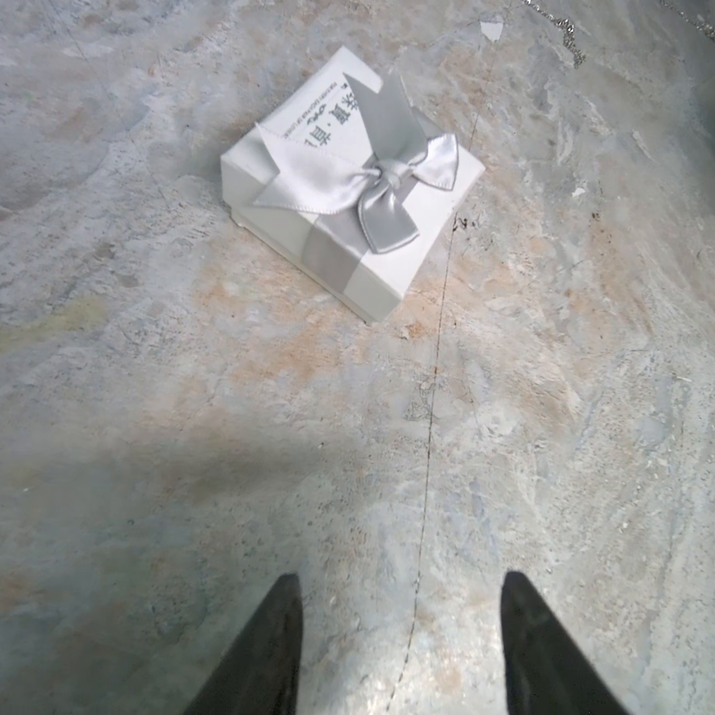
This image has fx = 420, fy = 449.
### how far ahead of the gripper tips is the box at <319, 116> along its axis
approximately 11 cm

### how do i move the hand so it points straight at the box at <319, 116>, left/right and up/down
left by 3 cm and up by 9 cm

### How far left/right must the TCP travel to sit in line with the grey bow?
left by 3 cm

### If I want the jaws centered on the grey bow vertically in the wrist view, how far up or down do I go?
up by 7 cm

### would 3 cm of forward travel leave the gripper short of the grey bow
True or false?
true

